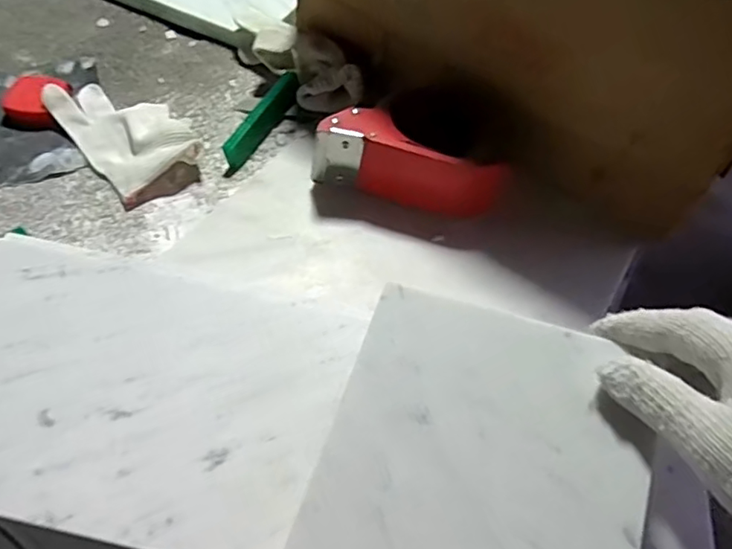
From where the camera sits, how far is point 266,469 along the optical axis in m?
0.304

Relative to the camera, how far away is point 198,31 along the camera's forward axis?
24.62 inches

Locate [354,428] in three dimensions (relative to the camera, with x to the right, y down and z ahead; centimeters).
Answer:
(-0.6, 7.8, 29.2)

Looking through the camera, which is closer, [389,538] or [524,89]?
[389,538]

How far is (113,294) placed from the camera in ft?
1.176

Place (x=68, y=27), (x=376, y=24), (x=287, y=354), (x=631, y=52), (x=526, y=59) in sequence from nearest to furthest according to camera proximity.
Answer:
(x=287, y=354) < (x=631, y=52) < (x=526, y=59) < (x=376, y=24) < (x=68, y=27)

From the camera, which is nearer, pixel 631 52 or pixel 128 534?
pixel 128 534

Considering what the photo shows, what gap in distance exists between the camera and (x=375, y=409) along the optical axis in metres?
0.297

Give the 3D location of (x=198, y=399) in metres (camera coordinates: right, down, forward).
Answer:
(-0.094, 0.070, 0.324)

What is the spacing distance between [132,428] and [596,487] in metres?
0.238

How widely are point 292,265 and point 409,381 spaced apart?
0.566ft

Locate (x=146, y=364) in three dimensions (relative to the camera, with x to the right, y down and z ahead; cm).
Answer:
(-12.7, 5.2, 33.3)

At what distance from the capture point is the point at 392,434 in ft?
0.951

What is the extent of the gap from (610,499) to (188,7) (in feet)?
2.027

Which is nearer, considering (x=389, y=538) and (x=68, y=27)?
(x=389, y=538)

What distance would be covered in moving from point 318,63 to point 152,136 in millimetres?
172

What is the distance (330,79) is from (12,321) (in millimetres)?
338

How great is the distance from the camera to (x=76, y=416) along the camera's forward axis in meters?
0.313

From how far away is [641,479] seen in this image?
268mm

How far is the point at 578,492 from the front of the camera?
10.55 inches

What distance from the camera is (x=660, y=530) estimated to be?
30.3 centimetres

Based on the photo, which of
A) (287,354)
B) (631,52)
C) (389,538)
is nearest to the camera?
(389,538)

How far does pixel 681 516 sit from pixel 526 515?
0.106 m
